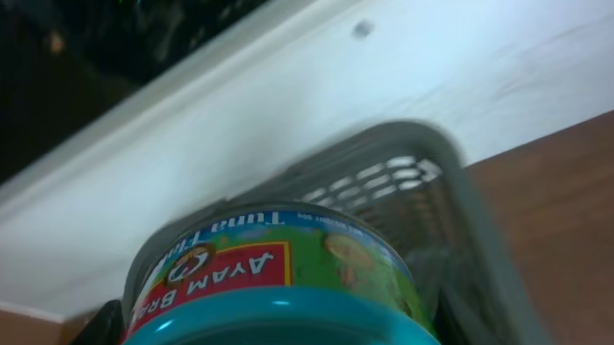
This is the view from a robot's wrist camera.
What's the straight distance from the spot at pixel (319, 137) over to the spot at pixel (536, 171)?
[a] 59.8 centimeters
[b] 108.8 centimeters
[c] 32.9 centimeters
=> c
Using depth, how far is the spot at pixel (12, 340) from the spot at pixel (512, 326)?
[a] 108.2 centimeters
[b] 231.9 centimeters
=> a
camera distance: the spot at pixel (512, 326) less than the spot at pixel (319, 137)?
[a] No
[b] Yes
=> b
Q: distance between the spot at pixel (119, 28) and the spot at pixel (243, 143)?
[a] 138.2 centimeters
[b] 46.3 centimeters
[c] 26.8 centimeters
[d] 80.0 centimeters
=> d
Is the spot at pixel (170, 124) set back farther from the camera than the spot at pixel (12, 340)?
[a] Yes
[b] No
=> b
Order the spot at pixel (536, 171) and the spot at pixel (119, 28) by distance to the camera: which is closest?
[a] the spot at pixel (536, 171)
[b] the spot at pixel (119, 28)
=> a
Depth to the spot at pixel (243, 143), please.
[a] 113.3 centimeters
[b] 53.0 centimeters
[c] 77.5 centimeters
=> b
